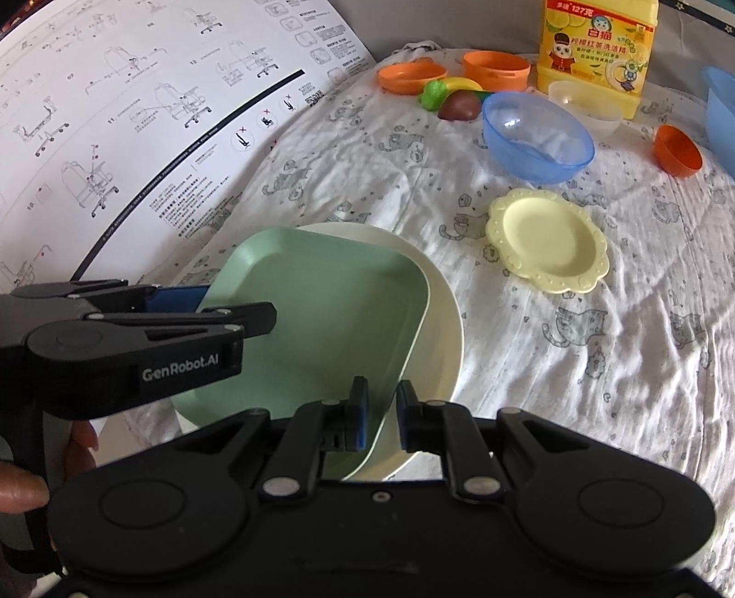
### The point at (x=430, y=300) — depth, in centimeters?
Around 17.1 cm.

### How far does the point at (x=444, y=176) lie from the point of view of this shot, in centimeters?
27.7 cm from the camera.

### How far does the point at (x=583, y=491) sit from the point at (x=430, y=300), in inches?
roughly 5.1 in

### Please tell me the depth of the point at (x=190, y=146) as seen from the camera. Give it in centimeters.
Roughly 31.9 cm.

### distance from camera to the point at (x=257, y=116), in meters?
Somewhere near 0.372 m.

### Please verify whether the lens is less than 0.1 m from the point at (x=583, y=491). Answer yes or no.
yes

